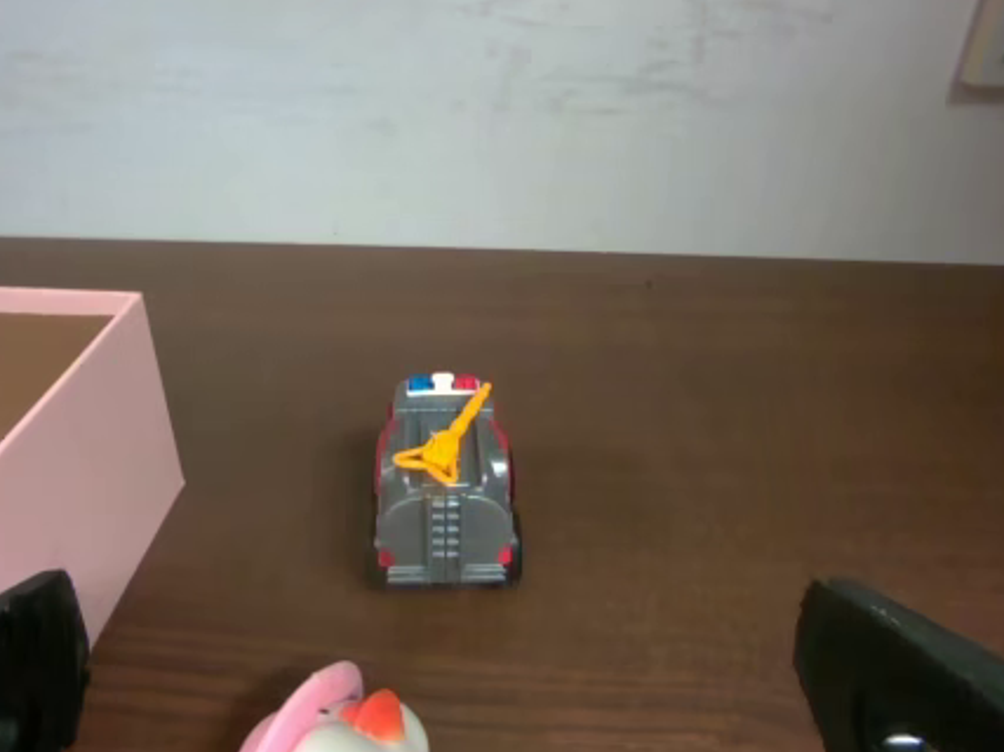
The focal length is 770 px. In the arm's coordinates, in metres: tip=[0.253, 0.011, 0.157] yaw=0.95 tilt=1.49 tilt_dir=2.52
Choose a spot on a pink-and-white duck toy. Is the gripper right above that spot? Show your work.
Pink-and-white duck toy: pixel (328, 724)
Spot straight below the gripper: below the picture
Offset right in the picture ≈ -0.036 m
Offset up in the picture ≈ 0.070 m
Picture right, in the arm's axes = (cos(yaw), sin(yaw)) = (cos(0.95), sin(0.95)) = (0.582, 0.813)
Picture up, in the arm's axes = (-sin(yaw), cos(yaw)) = (-0.813, 0.582)
Move = offset right * picture right + offset up * picture up = -0.036 * (0.582, 0.813) + 0.070 * (-0.813, 0.582) = (-0.078, 0.011) m
Target = tip + move = (0.253, 0.011) + (-0.078, 0.011) = (0.175, 0.022) m
Length of the move = sqrt((-0.078)^2 + 0.011^2) = 0.079 m
Lined up (within 0.02 m)? 0.079 >= 0.02, so no
